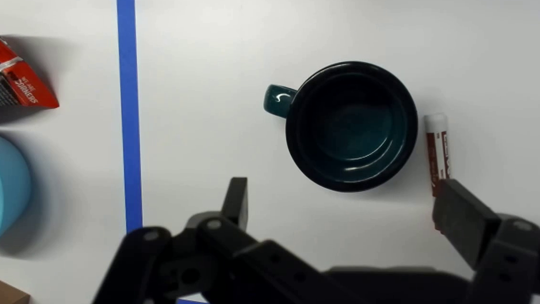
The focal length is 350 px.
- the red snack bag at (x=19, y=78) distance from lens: 40.9 cm
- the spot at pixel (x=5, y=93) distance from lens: 40.6 cm
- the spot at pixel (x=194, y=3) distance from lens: 38.5 cm
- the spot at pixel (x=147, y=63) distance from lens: 40.8 cm
